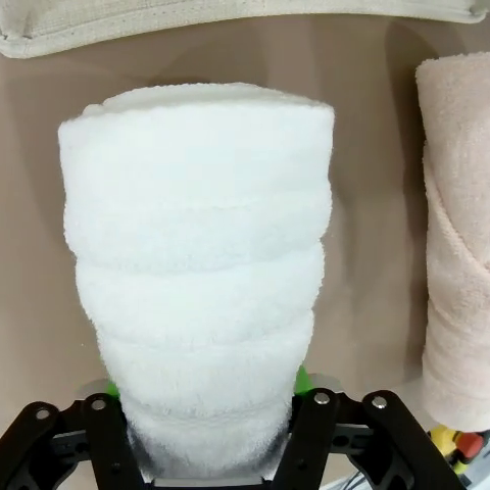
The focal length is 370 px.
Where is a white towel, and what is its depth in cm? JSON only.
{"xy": [197, 266], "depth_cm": 7.6}
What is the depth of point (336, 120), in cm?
16.2
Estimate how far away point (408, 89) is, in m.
0.165
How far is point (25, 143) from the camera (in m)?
0.137
